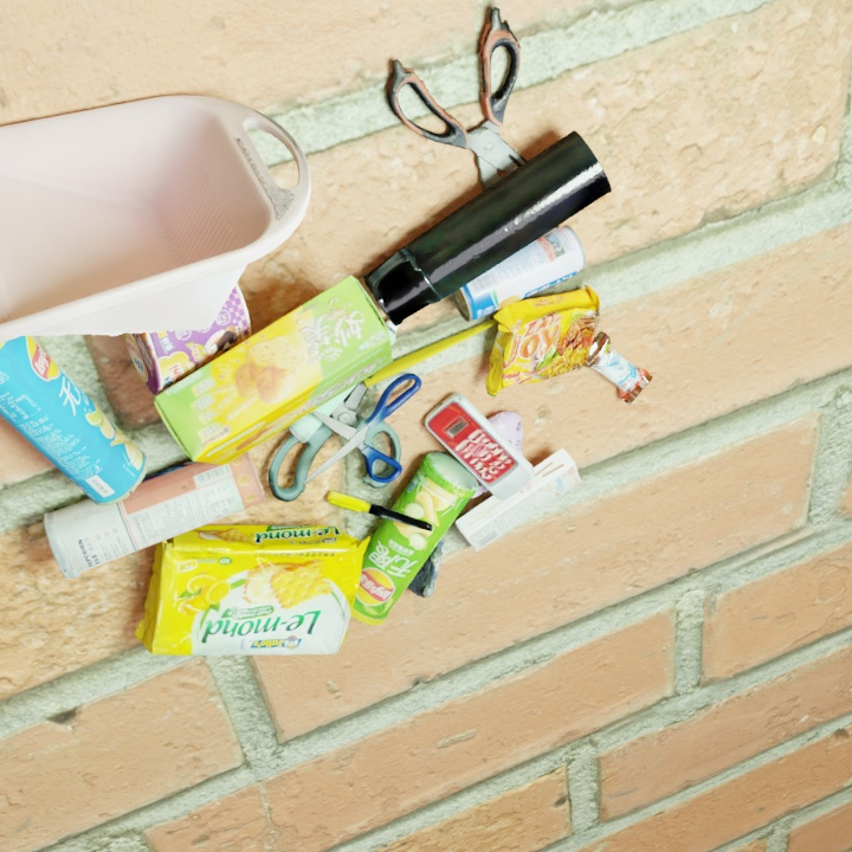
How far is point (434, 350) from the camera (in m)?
1.141
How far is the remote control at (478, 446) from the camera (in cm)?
121.2
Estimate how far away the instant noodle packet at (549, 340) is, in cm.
116.4
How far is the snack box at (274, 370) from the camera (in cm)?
101.4
